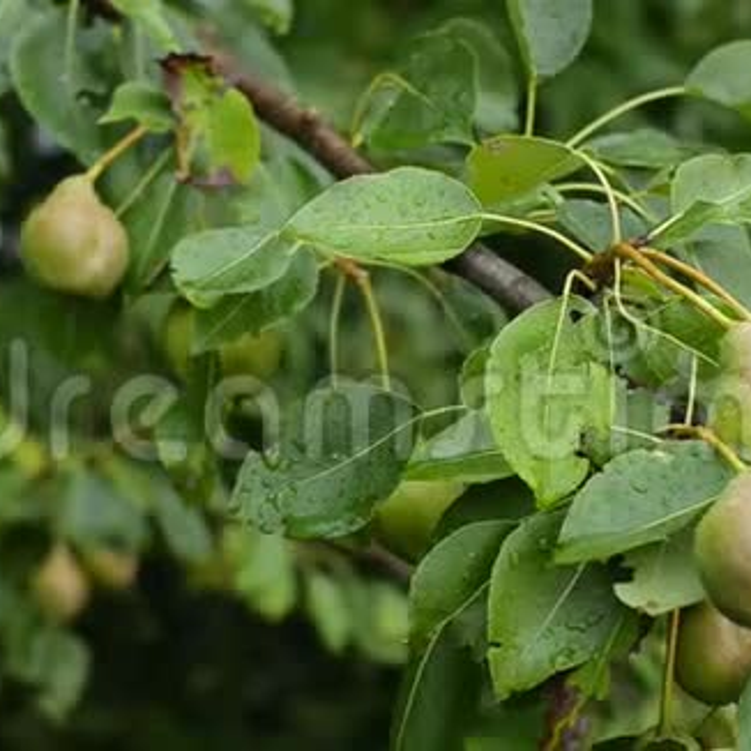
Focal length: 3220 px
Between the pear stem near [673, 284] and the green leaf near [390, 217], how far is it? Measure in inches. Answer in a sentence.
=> It comes to 3.4 in.
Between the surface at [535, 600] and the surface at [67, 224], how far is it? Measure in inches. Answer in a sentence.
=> It comes to 11.0 in.
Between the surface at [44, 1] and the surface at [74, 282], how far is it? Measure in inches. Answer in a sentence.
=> It comes to 5.8 in.
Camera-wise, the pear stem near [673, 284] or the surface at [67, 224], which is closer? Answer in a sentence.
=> The pear stem near [673, 284] is closer to the camera.
